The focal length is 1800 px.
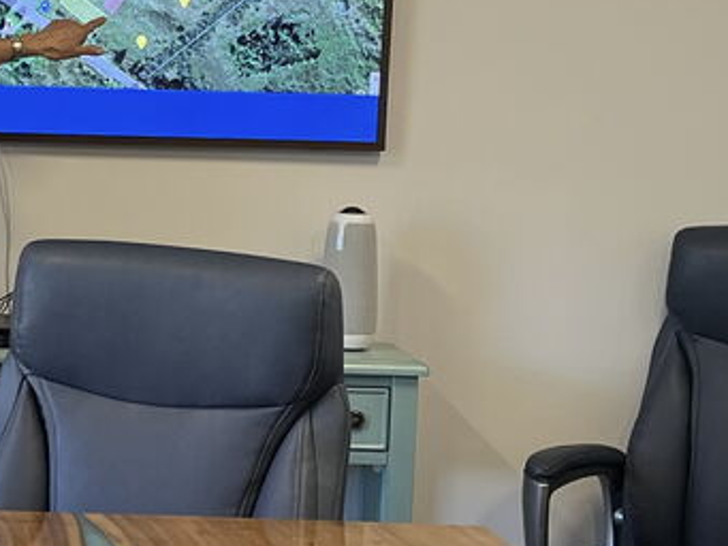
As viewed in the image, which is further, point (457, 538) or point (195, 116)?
point (195, 116)

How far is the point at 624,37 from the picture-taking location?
409 cm

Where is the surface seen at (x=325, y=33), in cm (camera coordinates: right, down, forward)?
(-8, -53, 396)

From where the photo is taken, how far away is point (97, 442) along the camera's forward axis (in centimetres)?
273

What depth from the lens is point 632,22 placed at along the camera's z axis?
4.08m

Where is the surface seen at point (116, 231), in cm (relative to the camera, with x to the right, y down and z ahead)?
(-54, -9, 397)

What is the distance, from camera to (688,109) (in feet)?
13.5

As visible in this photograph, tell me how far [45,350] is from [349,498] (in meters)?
1.36

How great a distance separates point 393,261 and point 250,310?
4.40ft

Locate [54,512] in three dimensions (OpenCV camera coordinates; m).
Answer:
(-0.43, 0.34, 2.54)

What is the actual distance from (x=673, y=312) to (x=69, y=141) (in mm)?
1363

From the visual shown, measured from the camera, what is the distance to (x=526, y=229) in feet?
13.4

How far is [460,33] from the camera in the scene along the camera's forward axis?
4.04 m

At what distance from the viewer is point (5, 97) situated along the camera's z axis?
3894 mm

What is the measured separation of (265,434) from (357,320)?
115cm

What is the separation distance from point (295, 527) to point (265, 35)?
1.70 meters

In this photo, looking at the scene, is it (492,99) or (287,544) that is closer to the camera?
(287,544)

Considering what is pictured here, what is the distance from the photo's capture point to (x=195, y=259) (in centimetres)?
281

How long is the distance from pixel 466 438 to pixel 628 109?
840 millimetres

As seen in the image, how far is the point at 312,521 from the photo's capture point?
2.55 meters

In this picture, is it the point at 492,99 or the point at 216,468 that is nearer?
the point at 216,468
